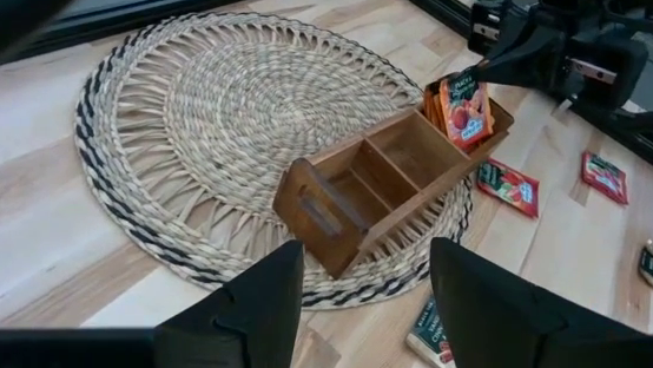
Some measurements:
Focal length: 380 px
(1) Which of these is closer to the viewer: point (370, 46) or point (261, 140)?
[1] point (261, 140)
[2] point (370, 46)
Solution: 1
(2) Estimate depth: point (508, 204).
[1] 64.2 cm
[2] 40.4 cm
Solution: 2
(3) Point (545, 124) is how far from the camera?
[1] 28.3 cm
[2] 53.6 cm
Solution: 2
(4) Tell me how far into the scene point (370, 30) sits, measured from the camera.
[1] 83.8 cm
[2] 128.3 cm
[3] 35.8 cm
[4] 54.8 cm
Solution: 4
